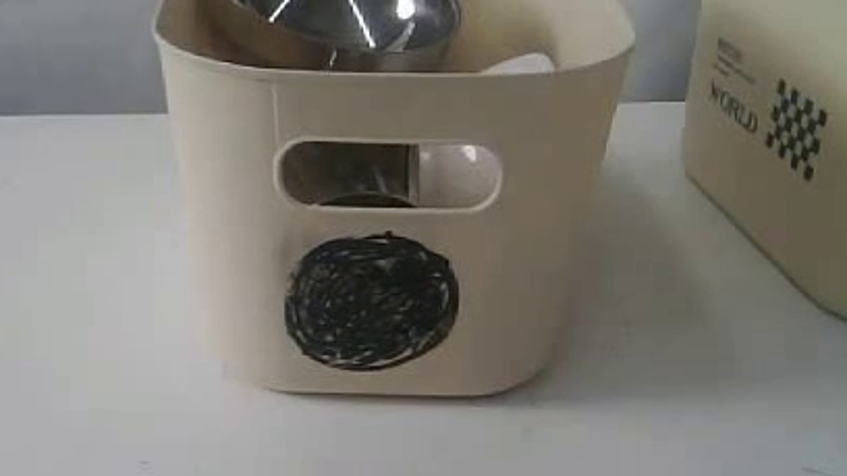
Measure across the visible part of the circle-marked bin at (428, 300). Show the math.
Real span ≈ 15.4 cm
Opposite edges: (179, 161), (600, 161)
Span in the image = 600 - 179 = 421 px
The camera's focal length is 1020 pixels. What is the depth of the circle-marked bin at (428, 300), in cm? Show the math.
Distance = focal length * real span / span in the image = 1020 * 15.4 / 421 = 37.3 cm
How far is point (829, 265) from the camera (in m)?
0.477
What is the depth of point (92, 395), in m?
0.433
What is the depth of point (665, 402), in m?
0.433
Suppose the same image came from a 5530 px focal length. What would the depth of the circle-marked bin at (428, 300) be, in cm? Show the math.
Distance = focal length * real span / span in the image = 5530 * 15.4 / 421 = 202.3 cm
